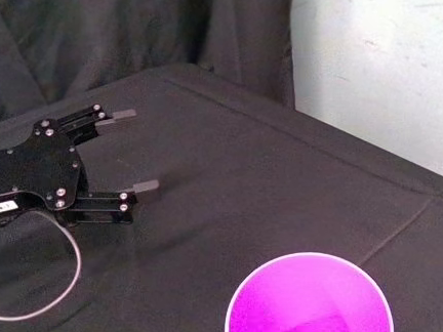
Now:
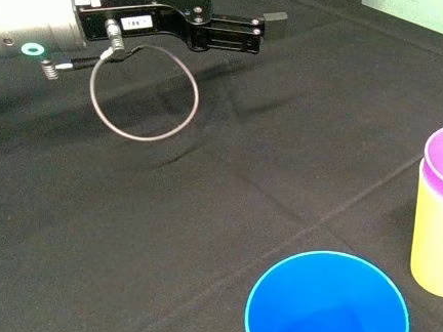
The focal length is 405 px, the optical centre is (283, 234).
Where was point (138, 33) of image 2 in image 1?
[4, 215]
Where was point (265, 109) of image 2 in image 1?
[168, 246]
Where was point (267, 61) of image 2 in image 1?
[179, 183]
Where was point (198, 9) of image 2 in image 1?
[61, 191]
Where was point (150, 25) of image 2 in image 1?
[15, 207]
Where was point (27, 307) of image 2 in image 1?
out of view
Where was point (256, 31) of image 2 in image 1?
[123, 206]
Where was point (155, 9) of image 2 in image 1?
[17, 195]
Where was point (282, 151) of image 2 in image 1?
[177, 301]
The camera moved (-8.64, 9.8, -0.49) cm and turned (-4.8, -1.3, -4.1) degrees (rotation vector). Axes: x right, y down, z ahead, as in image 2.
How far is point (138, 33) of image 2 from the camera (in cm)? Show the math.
Same point in image 1: (4, 215)
Lens distortion: small
Corrected for the turn = (4, 215) rotated by (4.8, 1.3, 4.1) degrees = (18, 162)
Parallax in y = 162 - 33 = 129 px
Pixels from centre = 162 - 234 = -72 px
Depth = (focal length × move down - pixels from centre × move ahead) / parallax = (405 × 9.8 - (-72) × (-0.49)) / 129 = (3969 - 35.28) / 129 = 3933.72 / 129 = 30.5 cm
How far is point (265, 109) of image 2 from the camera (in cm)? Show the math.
Same point in image 1: (168, 246)
Lens distortion: small
Corrected for the turn = (168, 246) rotated by (4.8, 1.3, 4.1) degrees = (178, 204)
Parallax in y = 204 - 109 = 95 px
Pixels from centre = 204 - 234 = -30 px
Depth = (focal length × move down - pixels from centre × move ahead) / parallax = (405 × 9.8 - (-30) × (-0.49)) / 95 = (3969 - 14.7) / 95 = 3954.3 / 95 = 41.6 cm
